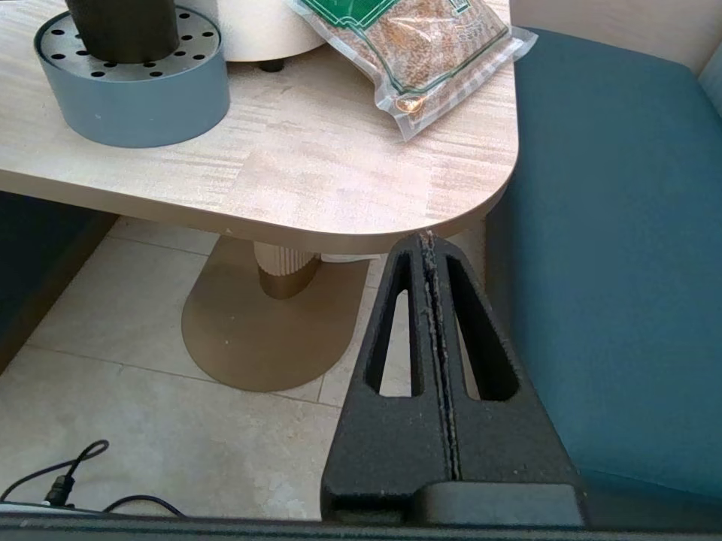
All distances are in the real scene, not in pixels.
Q1. Could you work out the distance between the spot at 490,42 and the spot at 138,78? Tell me briefly.
A1. Roughly 29.0 centimetres in a straight line.

Q2. How much further from the camera does the spot at 583,47 appear to be than the spot at 138,78? Tell me briefly.
A2. Approximately 86.5 centimetres.

Q3. I'd like the distance from the camera to the spot at 63,329. Tell me briefly.
A3. 100.6 centimetres, roughly.

Q4. distance from camera to the spot at 192,72? Answer in a sentence.
A4. It's roughly 32.5 centimetres from the lens.

